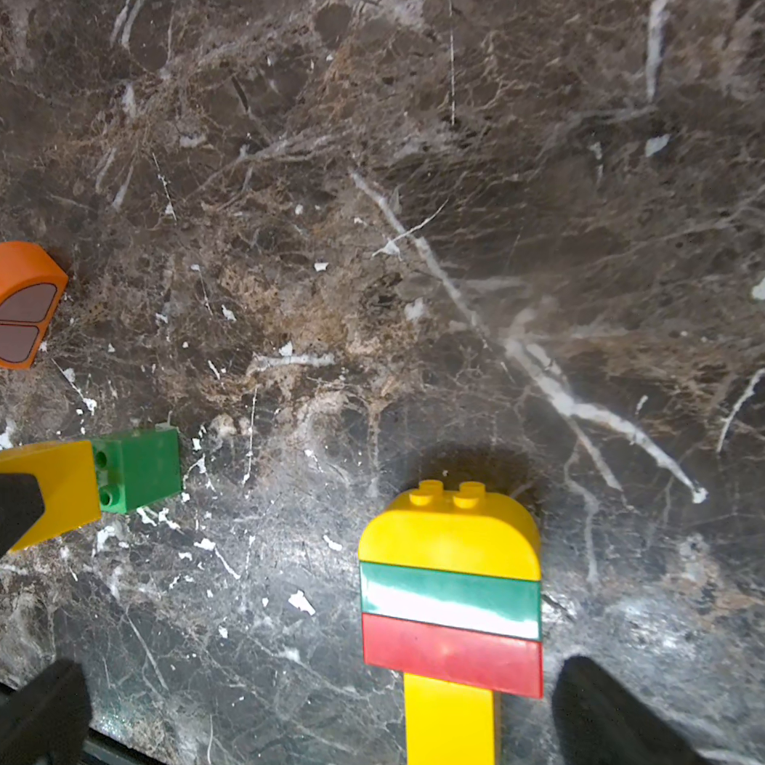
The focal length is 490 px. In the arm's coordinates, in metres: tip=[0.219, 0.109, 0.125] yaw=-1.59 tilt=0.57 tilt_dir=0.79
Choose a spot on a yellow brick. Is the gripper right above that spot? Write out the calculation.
Yellow brick: at (451, 713)
Where the gripper would land: (426, 540)
Gap right in the picture ≈ 0.010 m
Gap up in the picture ≈ -0.059 m
Picture right, in the arm's axes = (cos(yaw), sin(yaw)) = (cos(-1.59), sin(-1.59)) = (-0.019, -1.000)
Picture up, in the arm's axes = (-sin(yaw), cos(yaw)) = (1.000, -0.019)
Move = gap right × picture right + gap up × picture up = 0.010 × (-0.019, -1.000) + (-0.059) × (1.000, -0.019) = (-0.059, -0.009) m
New position = tip + move = (0.219, 0.109) + (-0.059, -0.009) = (0.160, 0.100) m
Length of the move = √((-0.059)² + (-0.009)²) = 0.060 m
Lined up (within 0.02 m)? 0.060 ≥ 0.02, so no
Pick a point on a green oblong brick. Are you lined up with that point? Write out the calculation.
Green oblong brick: at (485, 604)
Where the gripper would land: (426, 540)
Gap right in the picture ≈ 0.020 m
Gap up in the picture ≈ -0.018 m
Picture right, in the arm's axes = (cos(yaw), sin(yaw)) = (cos(-1.59), sin(-1.59)) = (-0.019, -1.000)
Picture up, in the arm's axes = (-sin(yaw), cos(yaw)) = (1.000, -0.019)
Move = gap right × picture right + gap up × picture up = 0.020 × (-0.019, -1.000) + (-0.018) × (1.000, -0.019) = (-0.018, -0.020) m
New position = tip + move = (0.219, 0.109) + (-0.018, -0.020) = (0.201, 0.089) m
Length of the move = √((-0.018)² + (-0.020)²) = 0.027 m
Lined up (within 0.02 m)? 0.027 ≥ 0.02, so no
